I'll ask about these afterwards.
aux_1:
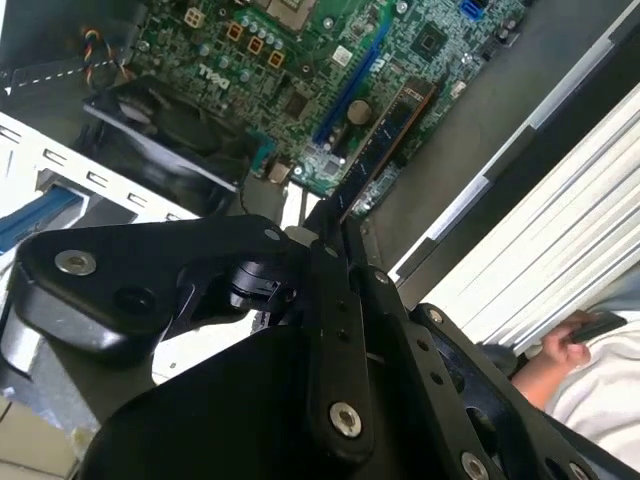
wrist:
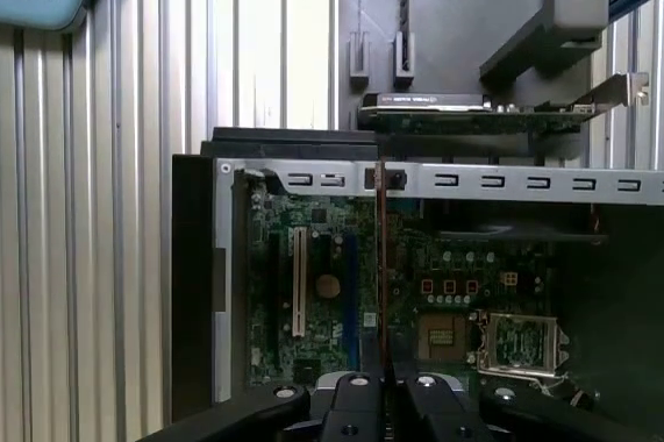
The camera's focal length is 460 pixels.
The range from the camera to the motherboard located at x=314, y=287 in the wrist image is 14.7 inches.
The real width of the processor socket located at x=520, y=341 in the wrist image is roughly 2.2 inches.
